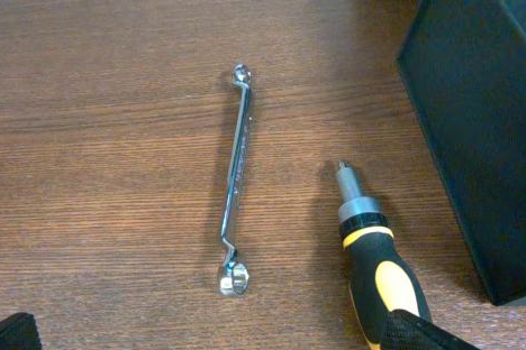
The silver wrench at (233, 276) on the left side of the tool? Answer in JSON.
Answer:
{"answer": false}
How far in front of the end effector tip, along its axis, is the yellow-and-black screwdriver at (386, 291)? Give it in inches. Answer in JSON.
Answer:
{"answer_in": 2.1}
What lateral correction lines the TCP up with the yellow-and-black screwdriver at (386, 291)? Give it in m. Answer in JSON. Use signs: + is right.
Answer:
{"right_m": 0.076}
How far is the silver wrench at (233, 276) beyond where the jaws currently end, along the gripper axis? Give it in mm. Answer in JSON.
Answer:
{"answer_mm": 86}
